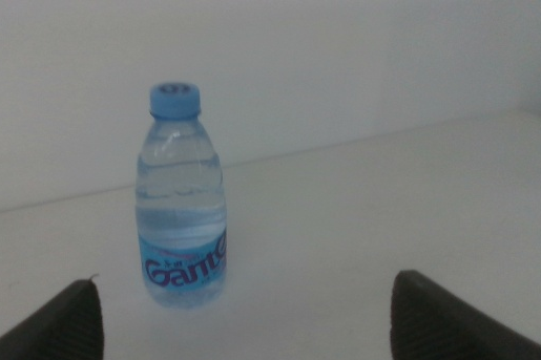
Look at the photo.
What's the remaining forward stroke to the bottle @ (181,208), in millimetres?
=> about 181 mm
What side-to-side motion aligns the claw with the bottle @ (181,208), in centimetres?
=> left 3.5 cm
